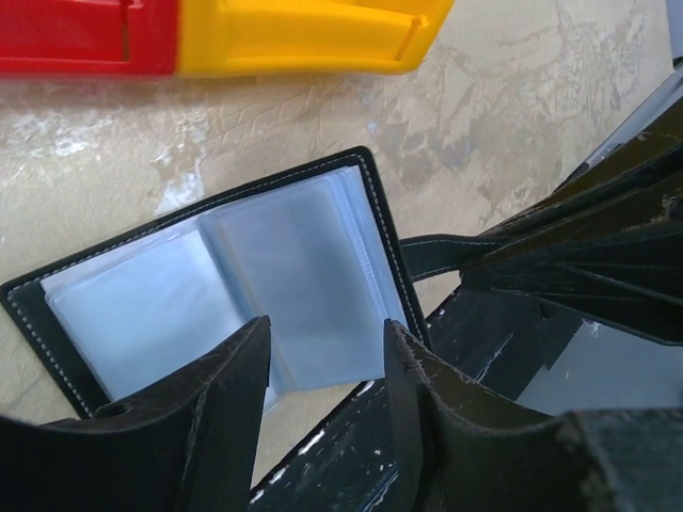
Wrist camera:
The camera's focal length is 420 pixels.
How long would a straight line from the surface at 310,476 to the surface at 534,82 be?
[a] 539 millimeters [b] 318 millimeters
Answer: [b]
camera to the surface at 535,137 distance pls
[a] 326 millimeters [b] 181 millimeters
Answer: [a]
camera to the surface at 0,244 distance pls
[a] 144 millimeters [b] 1383 millimeters [c] 306 millimeters [d] 651 millimeters
Answer: [a]
Tell me which of the surface at 310,476 and the surface at 531,128 sits nearer to the lens.
[a] the surface at 531,128 [b] the surface at 310,476
Answer: [b]
Looking at this photo, would you say the surface at 534,82 is nearer to the camera than the surface at 602,197?
[a] Yes [b] No
Answer: [b]
If I'm looking through this camera, how far away is the surface at 102,68?
[a] 71 millimeters [b] 130 millimeters [c] 238 millimeters
Answer: [b]
Give the 3D distance separating the surface at 102,68 and the surface at 0,244.
[a] 72 millimeters [b] 35 millimeters
Answer: [a]
